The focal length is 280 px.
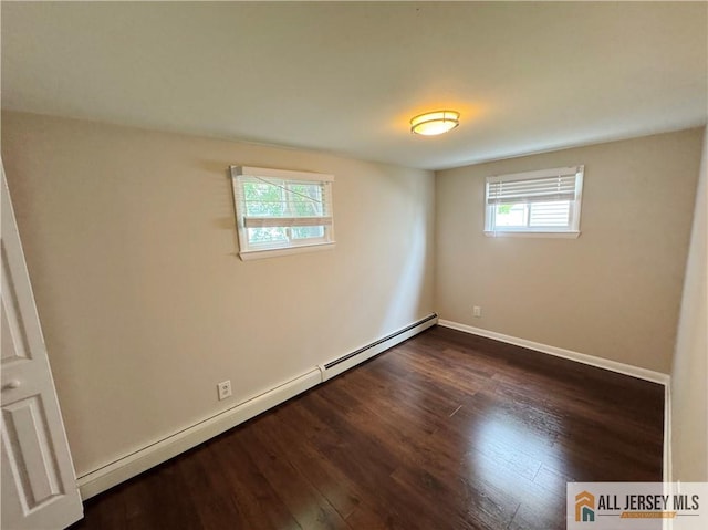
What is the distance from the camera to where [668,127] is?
216 centimetres

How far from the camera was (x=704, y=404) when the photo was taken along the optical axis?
1007mm

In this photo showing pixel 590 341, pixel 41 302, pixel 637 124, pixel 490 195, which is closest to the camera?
pixel 41 302

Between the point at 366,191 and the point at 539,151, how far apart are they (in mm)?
1778

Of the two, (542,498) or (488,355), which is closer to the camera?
(542,498)

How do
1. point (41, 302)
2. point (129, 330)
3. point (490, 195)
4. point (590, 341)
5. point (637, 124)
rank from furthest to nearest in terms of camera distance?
point (490, 195)
point (590, 341)
point (637, 124)
point (129, 330)
point (41, 302)

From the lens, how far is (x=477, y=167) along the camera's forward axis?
11.3 feet

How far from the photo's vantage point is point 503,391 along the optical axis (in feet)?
8.23

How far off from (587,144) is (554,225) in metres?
0.78

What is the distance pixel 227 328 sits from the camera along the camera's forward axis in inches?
84.3

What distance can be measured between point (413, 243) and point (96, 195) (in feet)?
10.1

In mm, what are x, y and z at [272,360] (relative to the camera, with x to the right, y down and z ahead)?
(-699, 818, 2422)

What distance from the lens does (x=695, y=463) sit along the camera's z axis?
1.05 meters

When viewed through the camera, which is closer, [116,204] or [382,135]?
[116,204]

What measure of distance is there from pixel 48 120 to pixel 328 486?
2.49 metres

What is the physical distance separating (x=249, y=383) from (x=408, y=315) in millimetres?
2163

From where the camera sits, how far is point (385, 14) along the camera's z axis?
0.87m

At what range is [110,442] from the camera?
67.2 inches

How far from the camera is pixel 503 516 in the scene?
146 centimetres

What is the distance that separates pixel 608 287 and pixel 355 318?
2.47 meters

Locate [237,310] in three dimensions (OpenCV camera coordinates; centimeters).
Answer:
(-90, 35, 218)

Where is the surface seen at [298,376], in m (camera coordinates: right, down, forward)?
(-0.51, 1.03, 2.59)
